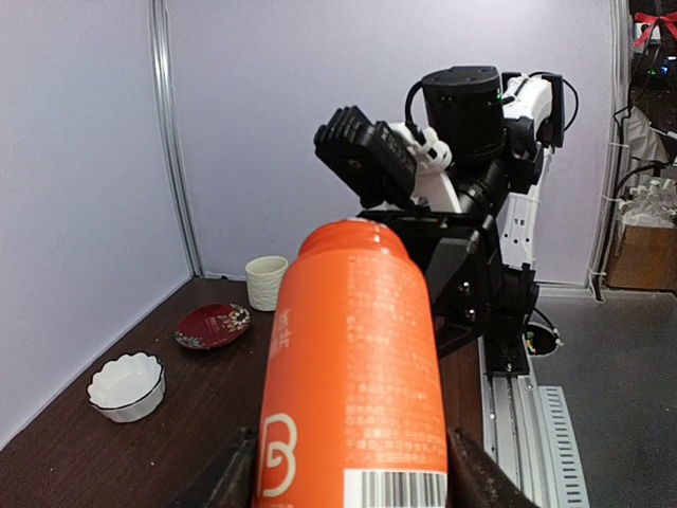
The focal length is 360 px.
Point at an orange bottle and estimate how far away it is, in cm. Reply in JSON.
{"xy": [353, 438], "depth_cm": 6.9}
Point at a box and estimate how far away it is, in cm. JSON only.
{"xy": [642, 264], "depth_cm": 62.2}
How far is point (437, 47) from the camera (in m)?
0.585
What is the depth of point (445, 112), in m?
0.217
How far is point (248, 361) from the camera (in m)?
0.579
